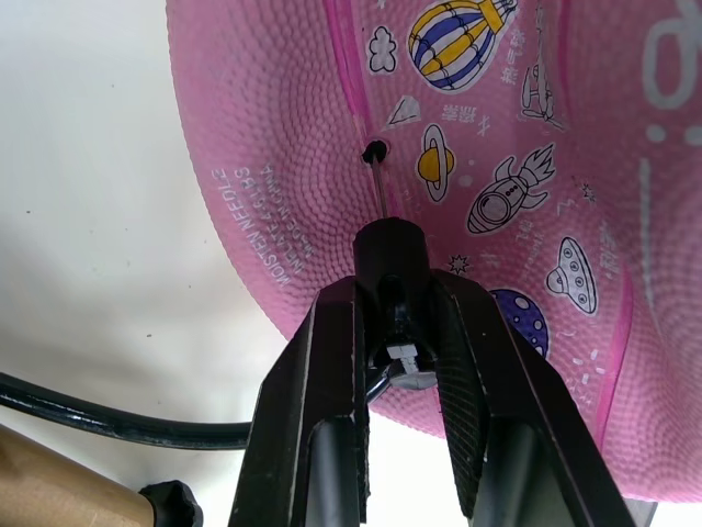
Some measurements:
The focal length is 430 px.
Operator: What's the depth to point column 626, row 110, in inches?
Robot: About 2.6 in.
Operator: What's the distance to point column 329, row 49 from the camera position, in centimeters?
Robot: About 8.4 cm.
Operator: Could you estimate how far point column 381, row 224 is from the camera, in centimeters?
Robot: About 9.2 cm.
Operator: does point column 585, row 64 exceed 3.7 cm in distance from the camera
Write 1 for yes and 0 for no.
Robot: 1
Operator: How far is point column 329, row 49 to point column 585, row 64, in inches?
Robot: About 1.8 in.
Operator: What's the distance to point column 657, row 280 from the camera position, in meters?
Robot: About 0.072 m.
